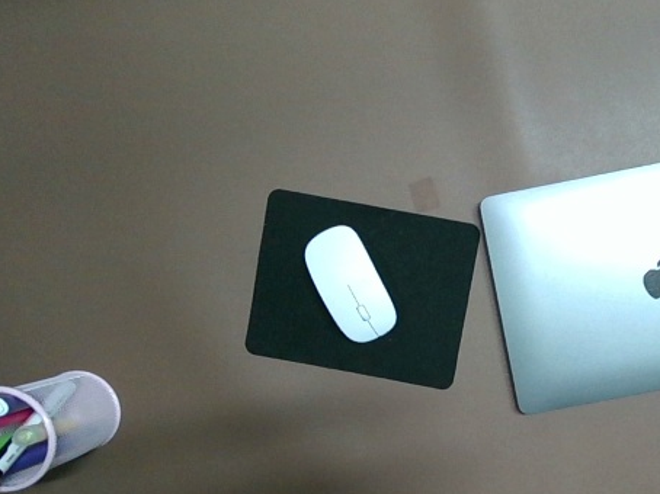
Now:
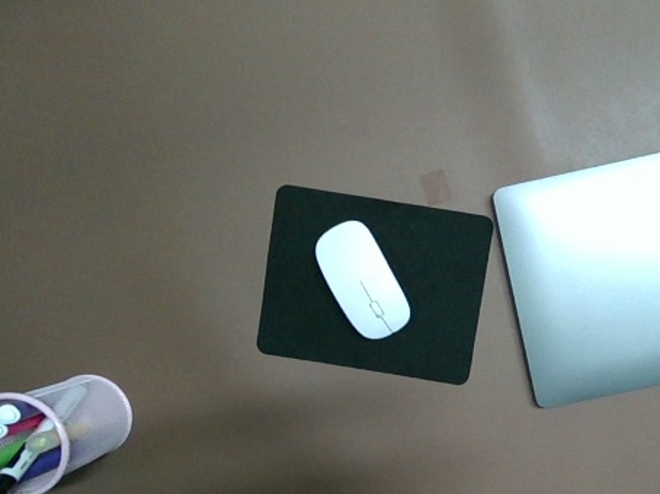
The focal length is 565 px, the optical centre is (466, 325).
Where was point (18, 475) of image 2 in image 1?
[4, 468]
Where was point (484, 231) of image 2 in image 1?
[471, 239]
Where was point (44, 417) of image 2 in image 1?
[32, 411]
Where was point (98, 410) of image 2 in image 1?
[87, 405]
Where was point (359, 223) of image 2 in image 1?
[349, 228]
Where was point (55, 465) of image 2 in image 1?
[41, 459]
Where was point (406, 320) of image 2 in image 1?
[392, 324]
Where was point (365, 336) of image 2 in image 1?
[352, 339]
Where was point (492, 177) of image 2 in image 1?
[479, 186]
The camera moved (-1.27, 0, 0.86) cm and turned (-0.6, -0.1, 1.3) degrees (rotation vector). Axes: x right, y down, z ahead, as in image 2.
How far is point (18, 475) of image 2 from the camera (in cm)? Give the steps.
Same point in image 1: (4, 468)
Lens distortion: small
Corrected for the turn = (4, 468) rotated by (0.6, 0.1, -1.3) degrees = (10, 472)
Parallax in x = 10 − 18 = -8 px, too small to triangulate
Estimated depth ≈ 45.3 cm
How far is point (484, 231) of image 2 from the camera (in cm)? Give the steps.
Same point in image 1: (471, 239)
Lens distortion: small
Corrected for the turn = (471, 239) rotated by (0.6, 0.1, -1.3) degrees = (470, 233)
Parallax in x = 470 − 484 = -14 px
Pixels from centre = 470 − 466 = 4 px
Depth = (focal length × move right − pixels from centre × move ahead) ÷ parallax = (565 × (-1.27) − 4 × 0.86) ÷ (-14) = (-717.55 − 3.44) ÷ (-14) = -720.99 ÷ (-14) = 51.5 cm
